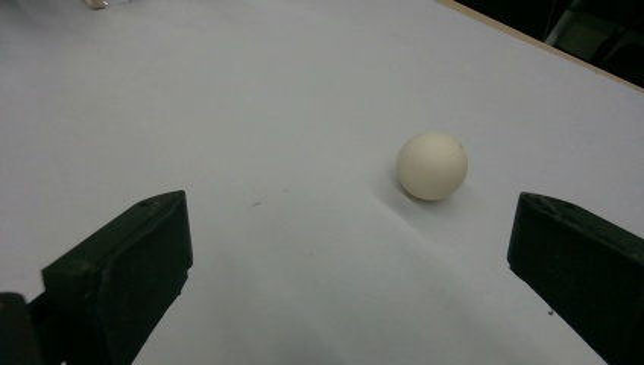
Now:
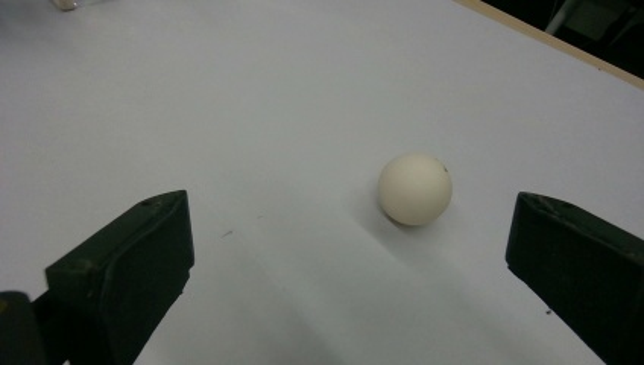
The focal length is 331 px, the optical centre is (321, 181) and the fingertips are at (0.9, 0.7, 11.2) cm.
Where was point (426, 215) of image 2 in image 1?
[443, 189]
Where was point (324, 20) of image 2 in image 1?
[335, 23]
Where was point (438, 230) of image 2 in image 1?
[454, 206]
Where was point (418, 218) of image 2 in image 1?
[436, 192]
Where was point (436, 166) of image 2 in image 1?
[452, 142]
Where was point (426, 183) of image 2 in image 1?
[443, 157]
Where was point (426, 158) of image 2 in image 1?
[442, 135]
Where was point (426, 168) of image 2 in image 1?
[442, 143]
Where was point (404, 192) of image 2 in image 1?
[422, 167]
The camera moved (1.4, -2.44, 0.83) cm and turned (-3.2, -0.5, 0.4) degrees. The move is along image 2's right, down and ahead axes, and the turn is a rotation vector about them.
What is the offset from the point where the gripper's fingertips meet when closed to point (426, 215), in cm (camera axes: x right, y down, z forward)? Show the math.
Same point in image 1: (443, 189)
Lens distortion: small
Corrected for the turn = (443, 189) rotated by (3.2, 0.5, -0.4) degrees = (446, 170)
Shift in y = 170 - 215 = -45 px
Pixels from centre = 170 - 181 = -11 px
Depth = (focal length × move down - pixels from centre × move ahead) / shift = (331 × (-2.44) - (-11) × 0.83) / (-45) = (-807.64 - (-9.13)) / (-45) = -798.51 / (-45) = 17.7 cm
Right of the camera = (x - centre x) × depth / focal length = (426 - 321) × 17.7 / 331 = 5.6 cm
Down from the camera = (y - centre y) × depth / focal length = (215 - 181) × 17.7 / 331 = 1.8 cm
Offset = (right, down, depth) - fingertips = (5.6, 1.8, 17.7) - (0.9, 0.7, 11.2) = (4.7, 1.1, 6.5) cm
Would closing now pinch that exact spot? no
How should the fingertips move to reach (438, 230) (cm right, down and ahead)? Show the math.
Same point in image 1: (454, 206)
Lens distortion: small
Corrected for the turn = (454, 206) rotated by (3.2, 0.5, -0.4) degrees = (457, 187)
Shift in y = 187 - 230 = -43 px
Pixels from centre = 187 - 181 = 6 px
Depth = (focal length × move down - pixels from centre × move ahead) / shift = (331 × (-2.44) - 6 × 0.83) / (-43) = (-807.64 - 4.98) / (-43) = -812.62 / (-43) = 18.9 cm
Right of the camera = (x - centre x) × depth / focal length = (438 - 321) × 18.9 / 331 = 6.7 cm
Down from the camera = (y - centre y) × depth / focal length = (230 - 181) × 18.9 / 331 = 2.8 cm
Offset = (right, down, depth) - fingertips = (6.7, 2.8, 18.9) - (0.9, 0.7, 11.2) = (5.8, 2.1, 7.7) cm
Would closing now pinch that exact spot? no
